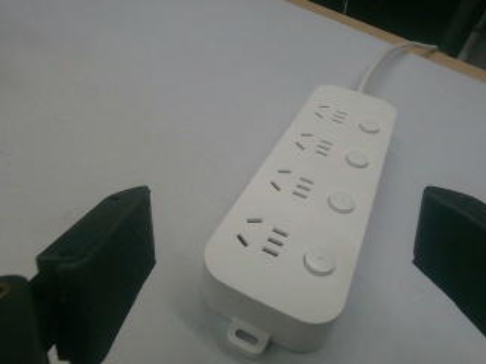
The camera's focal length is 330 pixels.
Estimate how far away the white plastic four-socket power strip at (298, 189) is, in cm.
17.9
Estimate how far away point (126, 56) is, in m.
0.338
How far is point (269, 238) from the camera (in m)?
0.159
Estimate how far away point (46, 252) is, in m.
0.065
